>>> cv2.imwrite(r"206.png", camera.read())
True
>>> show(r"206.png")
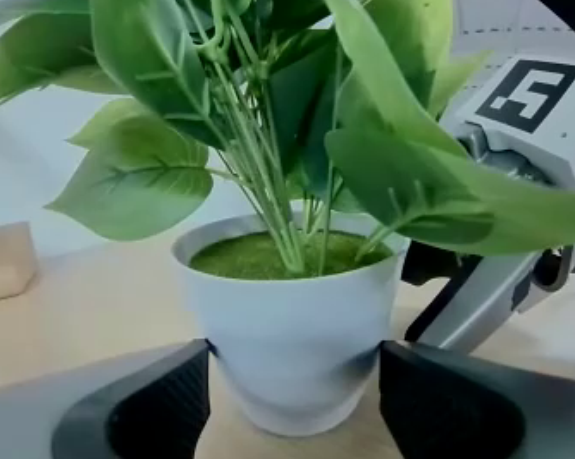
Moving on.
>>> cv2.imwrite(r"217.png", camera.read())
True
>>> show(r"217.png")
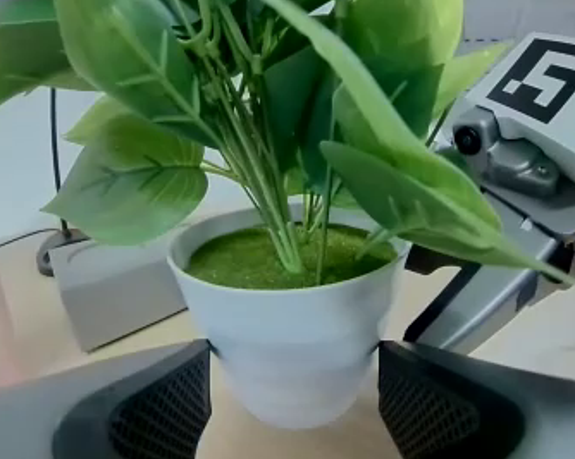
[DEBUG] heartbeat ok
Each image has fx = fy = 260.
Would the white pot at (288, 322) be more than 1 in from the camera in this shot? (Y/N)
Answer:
Y
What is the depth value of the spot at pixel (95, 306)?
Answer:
7.1 in
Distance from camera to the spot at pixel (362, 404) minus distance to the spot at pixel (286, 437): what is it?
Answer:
0.9 in
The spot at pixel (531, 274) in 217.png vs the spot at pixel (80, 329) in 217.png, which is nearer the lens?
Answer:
the spot at pixel (531, 274) in 217.png
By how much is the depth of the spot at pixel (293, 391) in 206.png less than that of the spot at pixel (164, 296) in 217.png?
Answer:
5.5 in
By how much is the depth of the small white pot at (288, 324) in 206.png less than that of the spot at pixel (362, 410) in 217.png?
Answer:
3.1 in
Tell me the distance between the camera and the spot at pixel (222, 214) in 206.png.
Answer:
26.1 in
